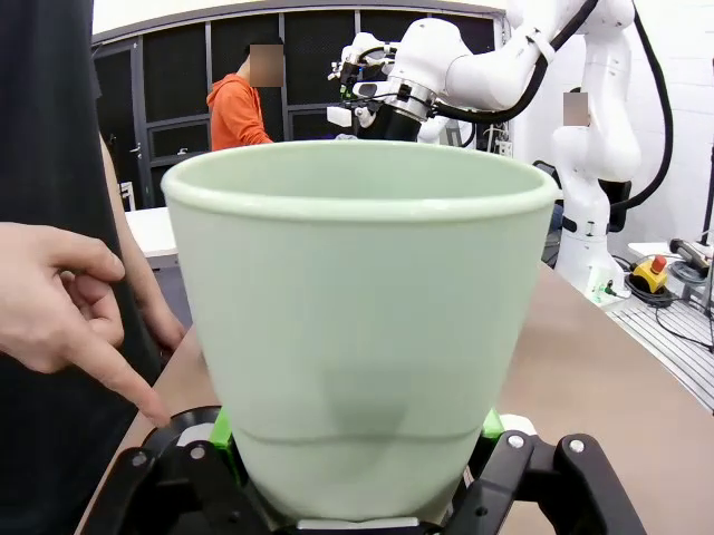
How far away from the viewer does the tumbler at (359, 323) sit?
6.1 cm

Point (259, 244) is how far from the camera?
5.7 cm

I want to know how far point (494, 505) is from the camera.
7.3 cm

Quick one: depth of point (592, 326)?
48.3 cm

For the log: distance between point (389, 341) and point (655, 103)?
344.5 cm

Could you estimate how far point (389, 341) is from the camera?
6.3 cm

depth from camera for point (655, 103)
228.0 cm

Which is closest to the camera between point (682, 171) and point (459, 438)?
point (459, 438)

